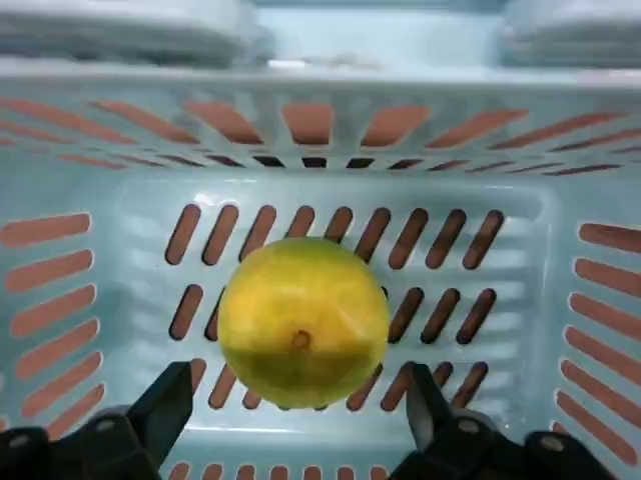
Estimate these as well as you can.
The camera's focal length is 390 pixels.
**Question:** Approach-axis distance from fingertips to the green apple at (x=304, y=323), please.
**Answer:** The green apple at (x=304, y=323) lies ahead of the gripper tips, along the gripper axis, by 1.4 centimetres.

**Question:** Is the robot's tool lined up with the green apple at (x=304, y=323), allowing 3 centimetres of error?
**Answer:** yes

